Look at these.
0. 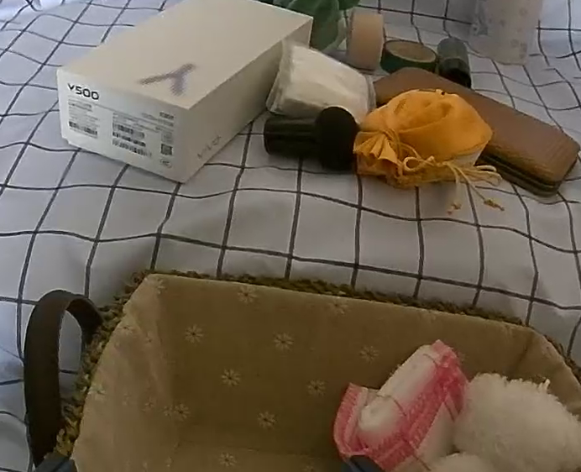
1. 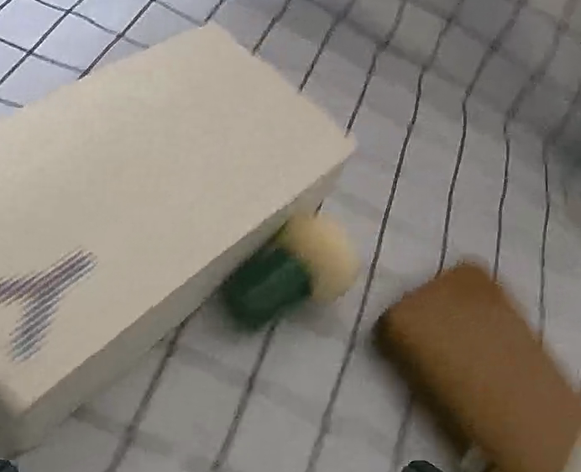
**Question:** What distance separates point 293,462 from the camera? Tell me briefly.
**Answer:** Point 293,462 appears at a camera distance of 0.219 m.

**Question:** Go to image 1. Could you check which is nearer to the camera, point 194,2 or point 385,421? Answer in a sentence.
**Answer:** Measured from the camera, the closer of point 194,2 and point 385,421 is point 385,421.

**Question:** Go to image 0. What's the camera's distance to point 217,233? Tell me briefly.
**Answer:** Point 217,233 is at a depth of 0.324 m.

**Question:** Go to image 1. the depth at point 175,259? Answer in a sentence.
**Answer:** From where the picture was taken, point 175,259 is about 0.195 m away.

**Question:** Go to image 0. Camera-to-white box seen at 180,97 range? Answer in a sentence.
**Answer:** The distance from the camera to the white box seen at 180,97 is 0.337 m.

